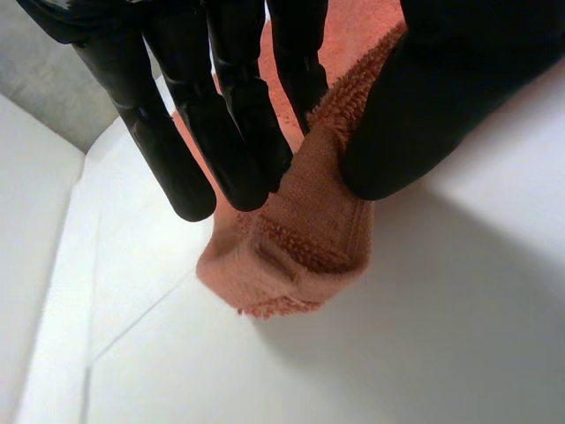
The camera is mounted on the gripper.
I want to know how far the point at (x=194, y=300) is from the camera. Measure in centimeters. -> Approximately 20.2 centimeters
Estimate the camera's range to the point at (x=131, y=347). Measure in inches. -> Approximately 8.3 inches
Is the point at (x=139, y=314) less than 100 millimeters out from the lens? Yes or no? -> No
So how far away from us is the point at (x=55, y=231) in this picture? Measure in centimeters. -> Approximately 42.6 centimeters
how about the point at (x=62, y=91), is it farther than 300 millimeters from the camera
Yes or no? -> Yes
